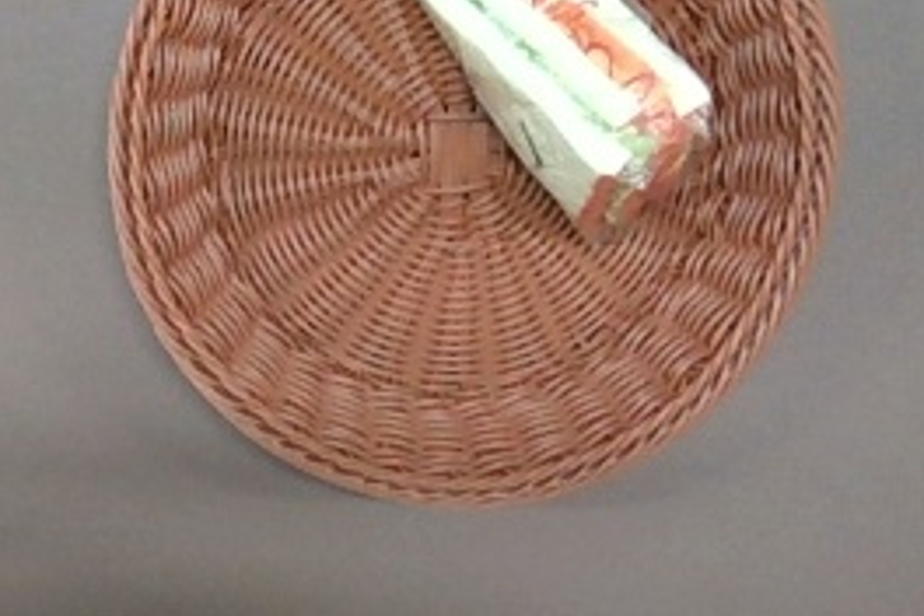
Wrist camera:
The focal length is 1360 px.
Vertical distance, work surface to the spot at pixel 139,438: 0 mm
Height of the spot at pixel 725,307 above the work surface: 39 mm
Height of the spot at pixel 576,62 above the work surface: 104 mm
